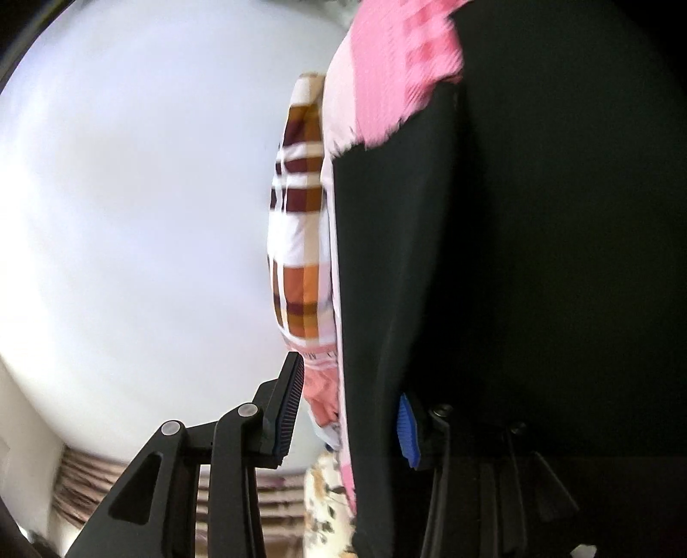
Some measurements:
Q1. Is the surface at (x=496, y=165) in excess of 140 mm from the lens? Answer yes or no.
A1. No.

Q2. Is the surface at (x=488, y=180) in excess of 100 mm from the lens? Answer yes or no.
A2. No.

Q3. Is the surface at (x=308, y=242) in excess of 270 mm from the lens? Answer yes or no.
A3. Yes.

